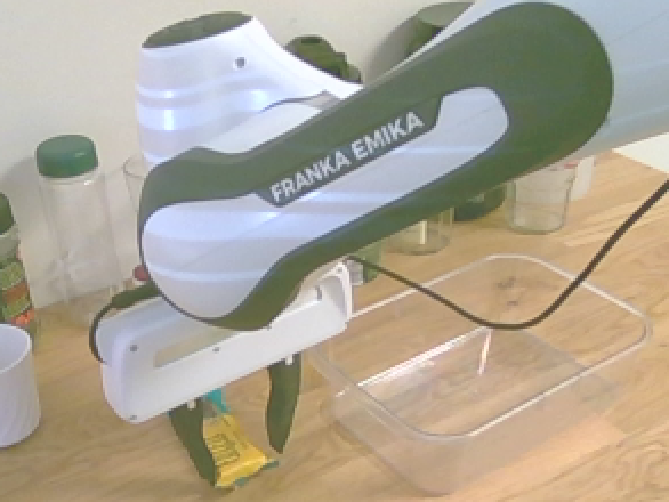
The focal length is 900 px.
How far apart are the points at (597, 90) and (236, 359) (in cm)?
36.5
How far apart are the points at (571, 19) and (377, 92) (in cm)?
7.7
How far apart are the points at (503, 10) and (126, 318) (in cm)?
33.4
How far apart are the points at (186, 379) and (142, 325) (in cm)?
6.0
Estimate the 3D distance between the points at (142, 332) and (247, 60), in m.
0.188
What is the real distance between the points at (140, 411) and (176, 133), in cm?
19.8
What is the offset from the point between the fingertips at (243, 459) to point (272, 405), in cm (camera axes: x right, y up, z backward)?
2.4, 4.5, 0.4
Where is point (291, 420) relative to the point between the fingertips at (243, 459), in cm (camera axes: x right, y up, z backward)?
3.9, 3.2, 0.9
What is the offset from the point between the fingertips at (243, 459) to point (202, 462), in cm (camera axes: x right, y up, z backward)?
-3.2, 0.2, 4.1
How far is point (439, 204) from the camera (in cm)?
37.2
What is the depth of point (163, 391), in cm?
62.9
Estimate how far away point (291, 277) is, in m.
0.429
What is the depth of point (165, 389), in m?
0.629
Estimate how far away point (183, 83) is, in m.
0.512
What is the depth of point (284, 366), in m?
0.692
